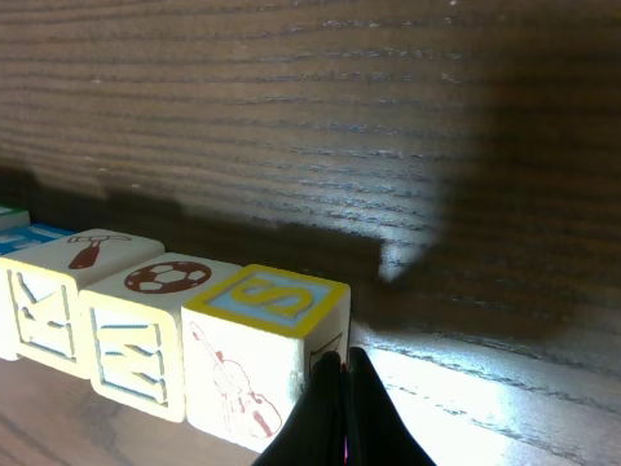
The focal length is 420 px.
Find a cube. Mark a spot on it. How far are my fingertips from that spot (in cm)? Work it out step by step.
Where the fingertips would meet: pixel (334, 385), depth ≈ 9.5 cm
Cube: pixel (130, 303), depth ≈ 9.2 cm
Ahead = object depth − fingertip depth = 9.2 − 9.5 = -0.3 cm
Right of the fingertips ≈ -4.5 cm
Down from the fingertips ≈ -1.9 cm
Straight-line distance = √(ahead² + right² + down²) = √((-0.3)² + (-4.5)² + (-1.9)²) = 4.9 cm
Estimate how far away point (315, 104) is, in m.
0.098
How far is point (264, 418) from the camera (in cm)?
8.5
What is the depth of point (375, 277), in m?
0.103
